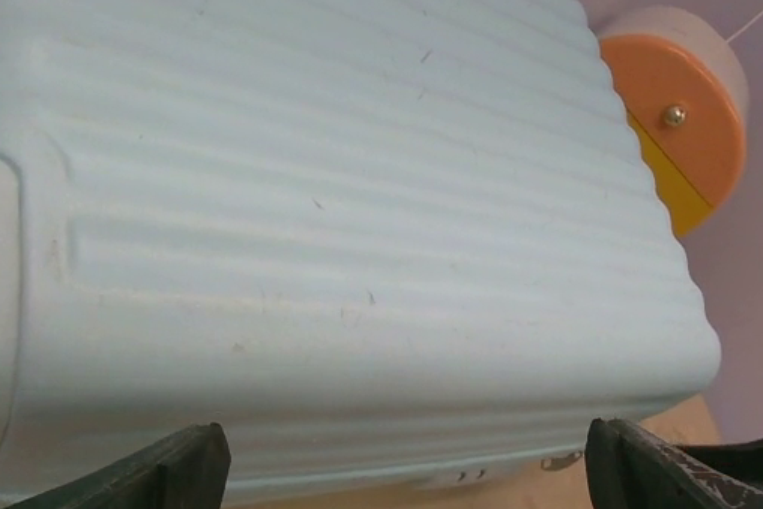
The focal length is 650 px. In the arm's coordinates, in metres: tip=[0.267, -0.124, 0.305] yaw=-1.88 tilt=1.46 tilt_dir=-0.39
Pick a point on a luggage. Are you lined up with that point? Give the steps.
Luggage: pixel (293, 215)
Where the gripper would land, going straight down: (296, 502)
Error right in the picture ≈ -0.018 m
Error up in the picture ≈ 0.100 m
Picture right, in the arm's axes = (cos(yaw), sin(yaw)) = (cos(-1.88), sin(-1.88)) = (-0.304, -0.953)
Picture up, in the arm's axes = (-sin(yaw), cos(yaw)) = (0.953, -0.304)
Move = error right × picture right + error up × picture up = -0.018 × (-0.304, -0.953) + 0.100 × (0.953, -0.304) = (0.101, -0.013) m
New position = tip + move = (0.267, -0.124) + (0.101, -0.013) = (0.368, -0.137) m
Length of the move = √(0.101² + (-0.013)²) = 0.102 m
Lined up (within 0.02 m)? 0.102 ≥ 0.02, so no
